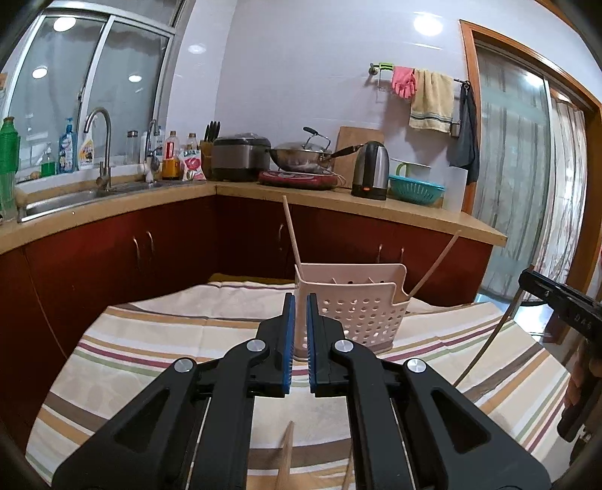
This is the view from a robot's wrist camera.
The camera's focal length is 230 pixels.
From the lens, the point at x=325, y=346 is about 3.1 in away.
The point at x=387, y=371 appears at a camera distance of 2.6 in.
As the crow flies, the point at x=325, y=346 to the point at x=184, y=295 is 19.7 in.
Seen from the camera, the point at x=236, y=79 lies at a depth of 51.6 in.
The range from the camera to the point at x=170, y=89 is 40.2 in.
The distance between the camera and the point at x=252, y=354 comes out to 2.7 in.
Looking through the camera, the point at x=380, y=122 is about 43.1 in away.
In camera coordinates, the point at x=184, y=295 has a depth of 19.1 in.
